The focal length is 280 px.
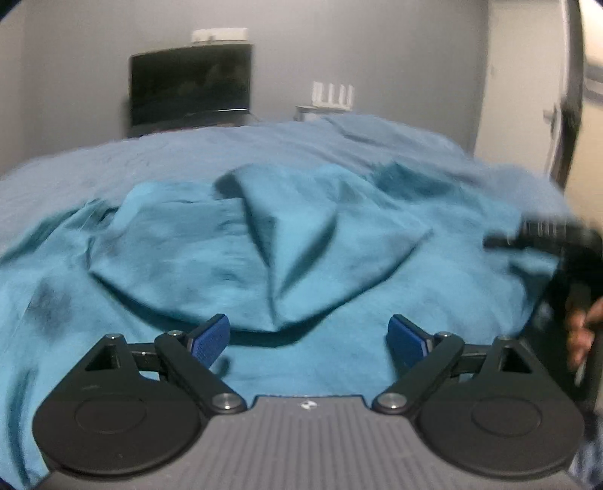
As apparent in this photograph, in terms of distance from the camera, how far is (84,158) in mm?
669

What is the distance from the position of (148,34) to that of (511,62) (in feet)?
9.65

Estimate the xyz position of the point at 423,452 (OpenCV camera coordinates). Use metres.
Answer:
(0.024, 0.043, 0.045)

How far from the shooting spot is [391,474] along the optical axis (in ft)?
0.13

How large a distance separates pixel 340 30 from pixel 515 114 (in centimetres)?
162.2

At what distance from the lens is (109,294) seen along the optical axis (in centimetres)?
19.3

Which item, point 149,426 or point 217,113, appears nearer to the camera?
point 149,426

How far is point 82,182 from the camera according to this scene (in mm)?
502

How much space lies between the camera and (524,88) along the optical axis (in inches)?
60.61

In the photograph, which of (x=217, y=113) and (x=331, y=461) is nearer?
(x=331, y=461)

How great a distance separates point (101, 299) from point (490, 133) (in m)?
2.90

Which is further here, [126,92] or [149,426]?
[126,92]

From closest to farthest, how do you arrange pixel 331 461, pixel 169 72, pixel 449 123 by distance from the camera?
pixel 331 461, pixel 169 72, pixel 449 123

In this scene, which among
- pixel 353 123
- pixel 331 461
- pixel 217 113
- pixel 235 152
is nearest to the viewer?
pixel 331 461

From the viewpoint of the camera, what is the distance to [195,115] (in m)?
1.56

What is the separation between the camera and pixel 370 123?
91.3 centimetres

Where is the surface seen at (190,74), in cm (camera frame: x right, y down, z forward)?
(-73.5, -109.0, 136.7)

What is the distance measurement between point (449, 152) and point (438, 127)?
1720 millimetres

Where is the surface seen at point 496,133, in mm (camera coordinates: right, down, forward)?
(1721, -1090, 1998)

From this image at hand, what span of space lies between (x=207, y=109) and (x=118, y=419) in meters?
1.87

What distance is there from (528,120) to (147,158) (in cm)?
259.2

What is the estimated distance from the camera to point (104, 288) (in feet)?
0.64

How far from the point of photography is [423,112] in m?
2.00
